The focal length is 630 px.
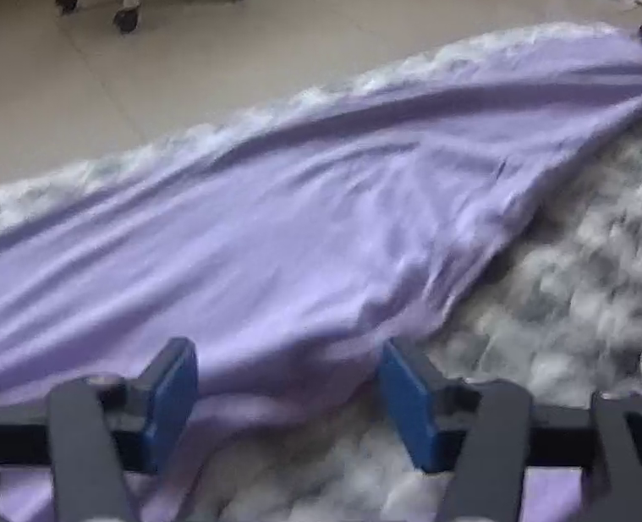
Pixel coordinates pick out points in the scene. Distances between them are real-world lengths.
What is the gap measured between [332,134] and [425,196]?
0.213 ft

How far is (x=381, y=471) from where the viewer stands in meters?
0.183

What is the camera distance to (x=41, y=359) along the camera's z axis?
0.672 ft

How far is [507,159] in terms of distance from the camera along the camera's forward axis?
0.289m

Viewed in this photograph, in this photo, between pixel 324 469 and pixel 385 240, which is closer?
pixel 324 469

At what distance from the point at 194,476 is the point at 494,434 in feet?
0.389

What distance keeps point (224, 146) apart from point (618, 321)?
0.652ft

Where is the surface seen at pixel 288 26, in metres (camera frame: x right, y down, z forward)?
(-0.075, -0.565, 1.462)

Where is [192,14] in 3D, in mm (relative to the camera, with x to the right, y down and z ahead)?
(-332, -637, 1537)

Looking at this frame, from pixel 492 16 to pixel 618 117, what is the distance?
4.427ft

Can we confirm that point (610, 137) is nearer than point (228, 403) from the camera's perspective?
No

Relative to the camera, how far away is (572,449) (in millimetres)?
91

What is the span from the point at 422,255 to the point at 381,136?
8.8 cm

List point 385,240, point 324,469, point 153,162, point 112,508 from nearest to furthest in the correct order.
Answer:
point 112,508 → point 324,469 → point 385,240 → point 153,162

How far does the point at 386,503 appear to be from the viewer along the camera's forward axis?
0.175m

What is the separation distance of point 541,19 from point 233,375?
1.588 m

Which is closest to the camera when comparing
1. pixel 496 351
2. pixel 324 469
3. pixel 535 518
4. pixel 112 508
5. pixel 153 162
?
pixel 112 508

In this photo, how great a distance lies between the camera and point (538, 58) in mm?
371

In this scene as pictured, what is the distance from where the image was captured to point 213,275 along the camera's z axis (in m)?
0.242

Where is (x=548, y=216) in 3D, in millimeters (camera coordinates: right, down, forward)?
(99, -18, 264)

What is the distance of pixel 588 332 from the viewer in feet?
0.710

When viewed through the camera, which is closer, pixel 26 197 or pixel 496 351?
pixel 496 351

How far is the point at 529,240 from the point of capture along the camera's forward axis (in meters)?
0.253
